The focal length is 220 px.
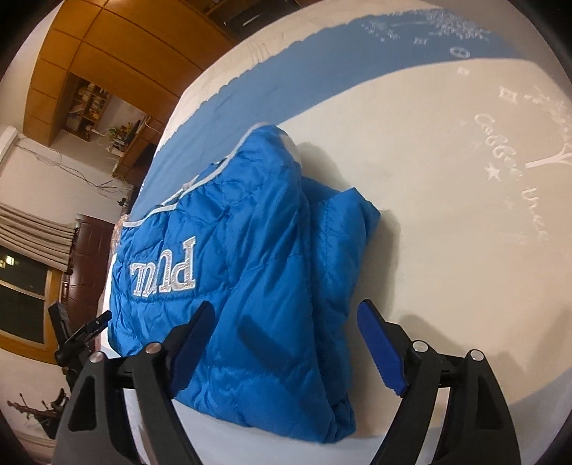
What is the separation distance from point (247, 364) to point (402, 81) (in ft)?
1.036

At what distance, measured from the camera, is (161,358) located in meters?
0.063

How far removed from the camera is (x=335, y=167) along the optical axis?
0.644 feet

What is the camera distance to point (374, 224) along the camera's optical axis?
0.147m

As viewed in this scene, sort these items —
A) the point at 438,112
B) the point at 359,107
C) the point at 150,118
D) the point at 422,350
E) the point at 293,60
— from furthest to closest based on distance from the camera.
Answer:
the point at 150,118 → the point at 293,60 → the point at 359,107 → the point at 438,112 → the point at 422,350

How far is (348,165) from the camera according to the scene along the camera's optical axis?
0.189 metres

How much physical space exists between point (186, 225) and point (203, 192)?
4.0 centimetres

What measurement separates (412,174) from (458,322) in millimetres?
117

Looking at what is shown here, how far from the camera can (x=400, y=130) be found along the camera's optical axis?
0.548ft

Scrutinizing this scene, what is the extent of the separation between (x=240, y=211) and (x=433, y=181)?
0.154 m

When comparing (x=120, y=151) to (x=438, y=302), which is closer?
(x=438, y=302)

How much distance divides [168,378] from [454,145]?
240 mm

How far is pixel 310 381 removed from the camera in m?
0.104

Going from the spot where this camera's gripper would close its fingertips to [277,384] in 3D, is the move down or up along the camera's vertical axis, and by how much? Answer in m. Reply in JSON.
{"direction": "down", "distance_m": 0.041}

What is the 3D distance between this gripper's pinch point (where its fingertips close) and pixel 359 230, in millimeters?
65

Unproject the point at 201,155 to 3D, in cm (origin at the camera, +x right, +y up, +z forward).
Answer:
(-16.3, 17.3, 37.7)

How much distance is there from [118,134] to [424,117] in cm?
357.0

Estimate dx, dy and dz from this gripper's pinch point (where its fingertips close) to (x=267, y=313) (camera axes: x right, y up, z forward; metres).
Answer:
(-0.012, -0.002, -0.008)

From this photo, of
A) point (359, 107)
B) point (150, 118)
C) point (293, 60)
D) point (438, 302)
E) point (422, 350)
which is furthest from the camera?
point (150, 118)

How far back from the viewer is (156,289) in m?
0.216

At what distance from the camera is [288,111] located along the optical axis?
0.880ft

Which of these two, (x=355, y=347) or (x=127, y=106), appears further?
(x=127, y=106)

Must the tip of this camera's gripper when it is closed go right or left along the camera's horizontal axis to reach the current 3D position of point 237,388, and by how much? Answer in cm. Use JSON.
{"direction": "left", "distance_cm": 3.2}

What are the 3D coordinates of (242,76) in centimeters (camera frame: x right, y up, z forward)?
(-10.9, 43.1, 43.0)

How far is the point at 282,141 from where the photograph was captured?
0.580ft

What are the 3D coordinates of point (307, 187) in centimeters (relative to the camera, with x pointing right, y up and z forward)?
(1.7, 4.6, 17.2)
